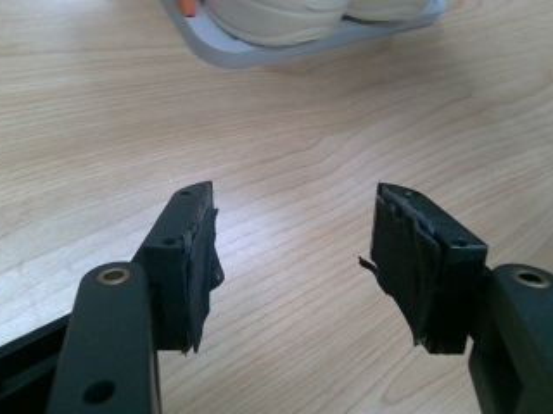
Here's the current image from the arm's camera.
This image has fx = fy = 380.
Could you work out the distance between the spot at pixel (387,232) and the spot at pixel (106,278), in meters?
Answer: 0.070 m
how far apart the spot at pixel (337,218) and the spot at pixel (472,61)
In meters, please.
Answer: 0.224 m
Which is the far one, the spot at pixel (477,271) or the spot at pixel (337,218)?
Answer: The spot at pixel (337,218)
